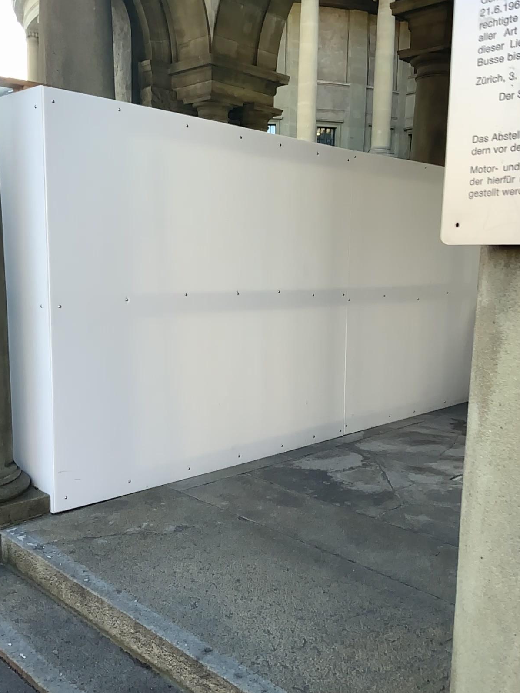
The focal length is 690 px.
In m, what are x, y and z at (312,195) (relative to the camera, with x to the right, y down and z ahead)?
(0.36, -1.03, 4.77)

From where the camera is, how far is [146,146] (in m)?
3.73

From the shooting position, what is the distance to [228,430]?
4.40 m

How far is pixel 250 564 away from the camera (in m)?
3.02

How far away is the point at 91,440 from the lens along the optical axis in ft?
12.1

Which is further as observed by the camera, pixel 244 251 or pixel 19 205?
pixel 244 251

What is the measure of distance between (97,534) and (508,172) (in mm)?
2721

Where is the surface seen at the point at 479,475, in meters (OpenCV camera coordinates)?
(0.43, 0.26, 1.36)

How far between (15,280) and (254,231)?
151 centimetres

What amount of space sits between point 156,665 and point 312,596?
655 millimetres

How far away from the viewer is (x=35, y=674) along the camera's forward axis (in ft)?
8.19

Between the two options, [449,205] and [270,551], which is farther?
[270,551]

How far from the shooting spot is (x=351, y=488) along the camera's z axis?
4017 mm

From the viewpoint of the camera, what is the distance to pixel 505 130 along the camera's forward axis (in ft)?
3.93

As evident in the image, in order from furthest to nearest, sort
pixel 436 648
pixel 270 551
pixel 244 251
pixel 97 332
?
pixel 244 251 > pixel 97 332 > pixel 270 551 > pixel 436 648

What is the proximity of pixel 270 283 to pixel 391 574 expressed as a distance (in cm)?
218

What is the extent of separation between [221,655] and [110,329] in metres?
1.90

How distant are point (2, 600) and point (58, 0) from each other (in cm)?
287

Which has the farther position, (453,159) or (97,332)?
(97,332)

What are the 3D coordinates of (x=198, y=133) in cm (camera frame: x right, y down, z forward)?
(-35, -122, 401)

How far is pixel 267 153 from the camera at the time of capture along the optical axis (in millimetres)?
4423

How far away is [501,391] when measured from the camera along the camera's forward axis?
4.22 feet

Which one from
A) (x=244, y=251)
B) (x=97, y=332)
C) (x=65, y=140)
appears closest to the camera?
(x=65, y=140)
